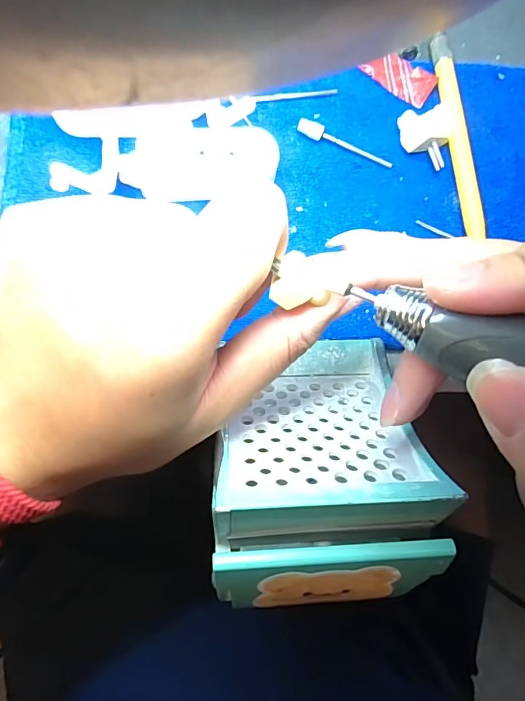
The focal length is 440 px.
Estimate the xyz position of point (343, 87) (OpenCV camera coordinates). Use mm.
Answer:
(41, -131, 220)

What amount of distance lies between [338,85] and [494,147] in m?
0.085

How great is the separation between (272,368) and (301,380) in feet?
0.197

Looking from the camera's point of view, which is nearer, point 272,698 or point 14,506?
point 14,506

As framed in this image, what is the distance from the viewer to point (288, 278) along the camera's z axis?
0.415ft

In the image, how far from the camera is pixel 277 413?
17.5 centimetres

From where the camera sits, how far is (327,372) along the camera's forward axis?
197 millimetres

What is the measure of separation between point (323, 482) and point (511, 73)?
0.229 m

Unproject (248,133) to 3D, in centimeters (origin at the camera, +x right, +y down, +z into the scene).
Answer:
(-0.6, -9.6, 19.6)

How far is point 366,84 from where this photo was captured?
0.221 meters

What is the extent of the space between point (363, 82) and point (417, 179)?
0.057m

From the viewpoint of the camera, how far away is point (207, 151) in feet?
0.642

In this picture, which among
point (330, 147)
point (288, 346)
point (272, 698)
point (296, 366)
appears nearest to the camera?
point (288, 346)

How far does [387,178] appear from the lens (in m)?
0.215

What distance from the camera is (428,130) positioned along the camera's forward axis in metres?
0.211

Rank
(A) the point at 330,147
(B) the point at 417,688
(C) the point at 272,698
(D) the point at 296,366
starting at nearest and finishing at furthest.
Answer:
(D) the point at 296,366
(A) the point at 330,147
(B) the point at 417,688
(C) the point at 272,698

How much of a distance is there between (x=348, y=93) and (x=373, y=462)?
0.591 feet

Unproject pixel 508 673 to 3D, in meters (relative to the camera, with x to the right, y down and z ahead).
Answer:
(0.595, 0.778, 1.064)

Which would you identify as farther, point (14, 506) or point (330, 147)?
point (330, 147)

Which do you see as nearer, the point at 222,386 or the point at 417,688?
the point at 222,386

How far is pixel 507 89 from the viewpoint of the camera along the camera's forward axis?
0.741 ft

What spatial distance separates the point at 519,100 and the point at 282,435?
8.27 inches

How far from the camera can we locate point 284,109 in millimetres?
217
